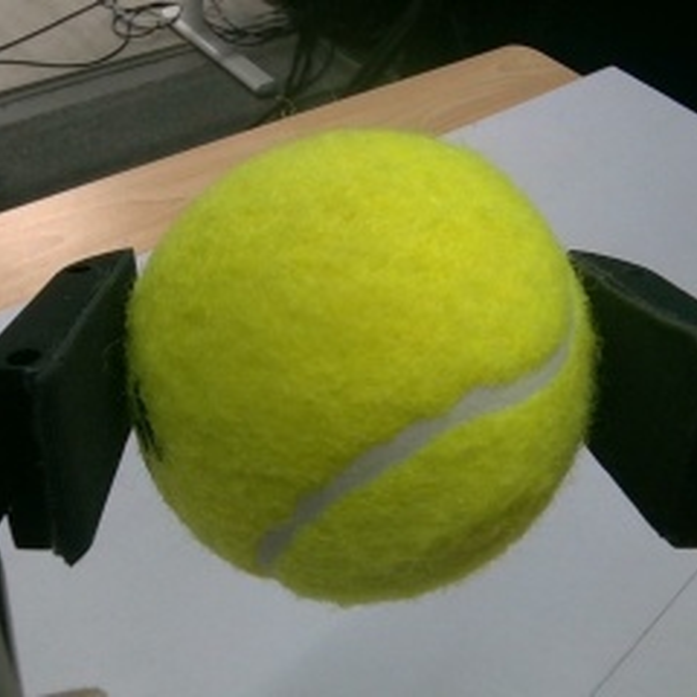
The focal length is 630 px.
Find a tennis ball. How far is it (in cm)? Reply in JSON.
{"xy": [361, 341], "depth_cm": 5.7}
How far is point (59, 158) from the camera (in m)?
1.52
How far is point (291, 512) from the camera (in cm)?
6.3
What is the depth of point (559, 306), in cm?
6.6
